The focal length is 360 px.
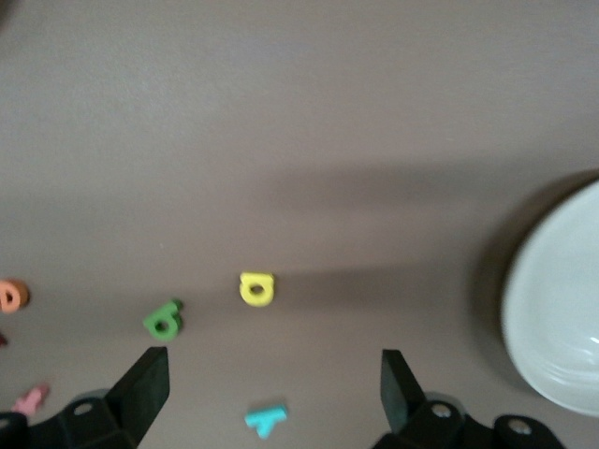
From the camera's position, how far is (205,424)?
0.311m

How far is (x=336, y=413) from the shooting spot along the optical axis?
0.309 metres

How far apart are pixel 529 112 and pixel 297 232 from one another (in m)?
0.183

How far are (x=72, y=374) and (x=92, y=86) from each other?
0.758 ft

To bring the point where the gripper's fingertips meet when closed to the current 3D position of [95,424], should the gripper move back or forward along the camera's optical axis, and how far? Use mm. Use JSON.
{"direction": "back", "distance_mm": 64}

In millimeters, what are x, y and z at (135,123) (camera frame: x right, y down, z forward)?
(-116, -71, 251)

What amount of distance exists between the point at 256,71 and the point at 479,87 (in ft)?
0.498

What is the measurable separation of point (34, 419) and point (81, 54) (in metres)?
0.302

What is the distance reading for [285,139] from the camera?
0.253m

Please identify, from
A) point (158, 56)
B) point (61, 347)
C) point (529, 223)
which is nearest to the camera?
point (158, 56)

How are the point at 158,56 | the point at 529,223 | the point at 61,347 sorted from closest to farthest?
the point at 158,56, the point at 529,223, the point at 61,347

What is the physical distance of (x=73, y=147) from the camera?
254 millimetres

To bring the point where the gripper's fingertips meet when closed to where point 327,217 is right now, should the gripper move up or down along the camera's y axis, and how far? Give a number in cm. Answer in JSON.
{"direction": "up", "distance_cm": 6.6}

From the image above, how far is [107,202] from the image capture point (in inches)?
10.38

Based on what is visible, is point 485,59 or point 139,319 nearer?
point 485,59

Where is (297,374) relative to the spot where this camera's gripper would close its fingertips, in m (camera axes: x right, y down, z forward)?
(0.007, 0.064, 0.136)

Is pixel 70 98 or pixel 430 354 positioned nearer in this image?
pixel 70 98

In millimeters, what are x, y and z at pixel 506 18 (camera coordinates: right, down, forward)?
(134, -136, 235)

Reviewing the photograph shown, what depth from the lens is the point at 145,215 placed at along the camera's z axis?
266mm

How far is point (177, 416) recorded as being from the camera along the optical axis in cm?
31.0

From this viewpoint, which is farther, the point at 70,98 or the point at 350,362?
the point at 350,362

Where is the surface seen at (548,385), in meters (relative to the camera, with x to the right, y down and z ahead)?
(0.193, 0.125, 0.280)

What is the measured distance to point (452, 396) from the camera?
0.305 meters

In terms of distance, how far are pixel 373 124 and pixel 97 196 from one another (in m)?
0.205

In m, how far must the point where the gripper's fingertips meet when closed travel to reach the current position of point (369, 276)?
0.132

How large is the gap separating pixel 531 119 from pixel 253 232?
0.696 feet

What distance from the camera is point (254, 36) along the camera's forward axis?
0.779ft
